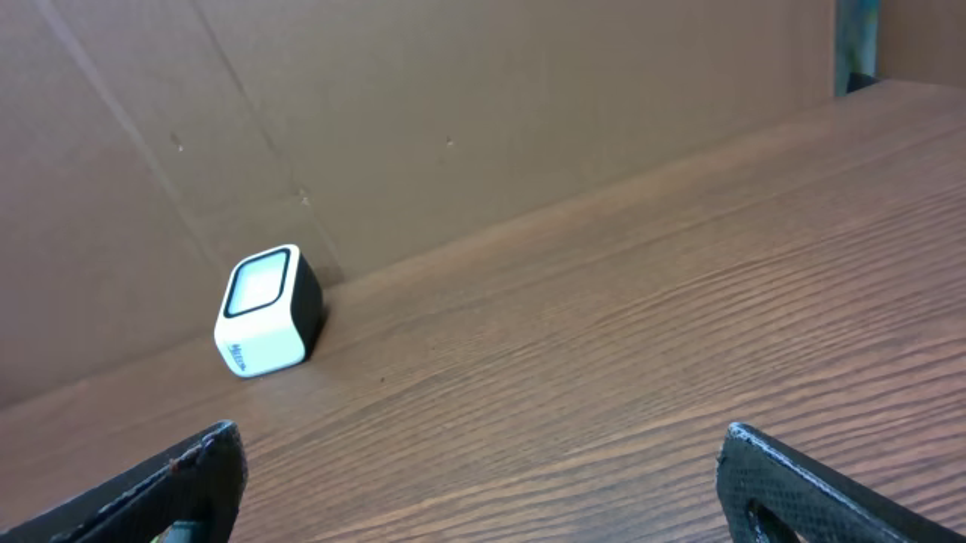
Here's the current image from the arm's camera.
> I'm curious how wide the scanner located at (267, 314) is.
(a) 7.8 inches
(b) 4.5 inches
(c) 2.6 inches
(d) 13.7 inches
(b) 4.5 inches
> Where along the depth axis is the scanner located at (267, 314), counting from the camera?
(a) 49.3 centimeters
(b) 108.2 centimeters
(a) 49.3 centimeters
